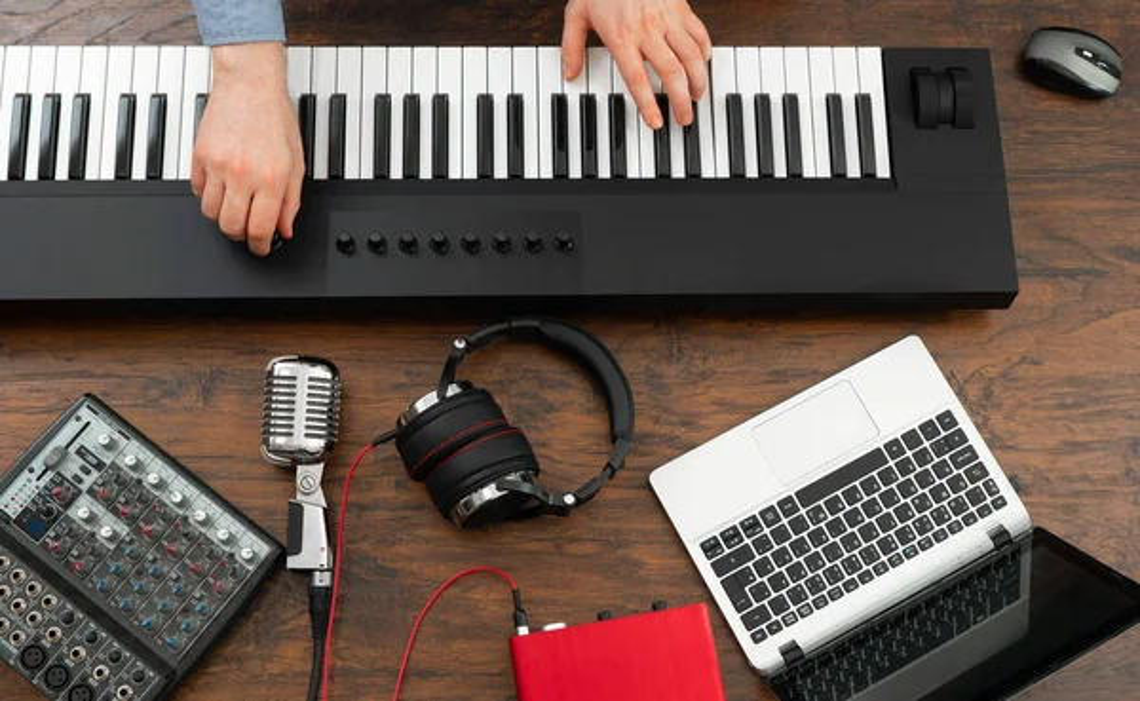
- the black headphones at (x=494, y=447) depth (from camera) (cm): 155
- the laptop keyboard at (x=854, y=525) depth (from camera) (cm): 162
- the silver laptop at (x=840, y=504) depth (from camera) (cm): 163
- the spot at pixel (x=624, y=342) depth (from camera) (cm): 167
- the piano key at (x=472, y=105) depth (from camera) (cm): 168
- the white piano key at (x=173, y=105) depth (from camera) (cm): 166
